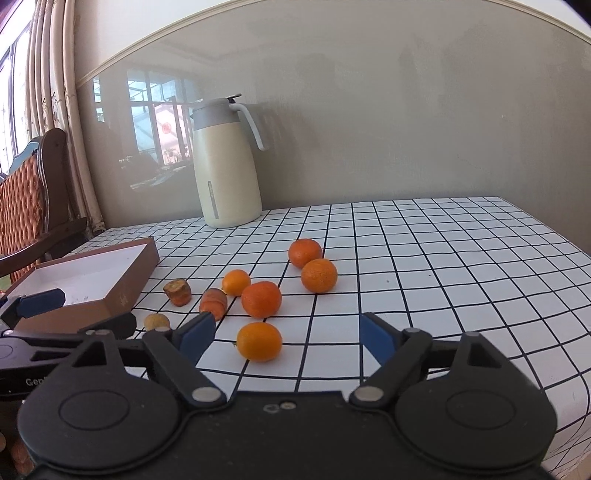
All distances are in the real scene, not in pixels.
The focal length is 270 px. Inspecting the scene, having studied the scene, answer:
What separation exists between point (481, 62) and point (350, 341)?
2.268 feet

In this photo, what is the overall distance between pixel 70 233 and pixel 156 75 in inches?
21.53

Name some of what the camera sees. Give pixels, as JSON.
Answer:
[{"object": "orange cushion", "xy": [26, 199]}]

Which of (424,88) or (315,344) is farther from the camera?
(424,88)

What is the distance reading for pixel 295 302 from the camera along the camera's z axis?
0.955 feet

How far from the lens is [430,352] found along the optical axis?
7.9cm

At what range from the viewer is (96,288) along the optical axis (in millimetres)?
378

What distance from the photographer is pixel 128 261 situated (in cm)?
44.3

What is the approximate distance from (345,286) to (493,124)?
1.882ft

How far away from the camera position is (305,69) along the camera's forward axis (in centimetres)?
52.8

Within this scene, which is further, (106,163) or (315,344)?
(106,163)

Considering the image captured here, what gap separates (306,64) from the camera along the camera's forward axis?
1.713ft

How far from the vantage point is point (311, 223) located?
0.518 m

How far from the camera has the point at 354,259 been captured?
36.1 centimetres

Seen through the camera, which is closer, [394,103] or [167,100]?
[394,103]

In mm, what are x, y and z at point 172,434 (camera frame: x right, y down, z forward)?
(-23, 36, 42)

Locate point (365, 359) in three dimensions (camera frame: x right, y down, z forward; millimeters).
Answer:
(60, 85, 200)

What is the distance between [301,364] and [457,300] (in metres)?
0.168
